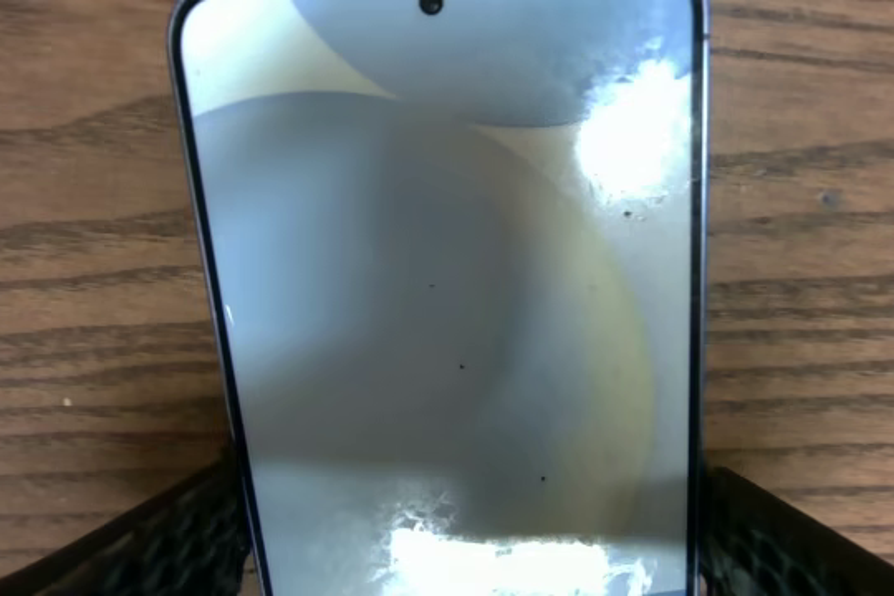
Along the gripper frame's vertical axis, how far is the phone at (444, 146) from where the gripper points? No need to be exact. Go 2in up.
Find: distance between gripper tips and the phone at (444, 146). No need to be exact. The fingertips are 2in from the phone.
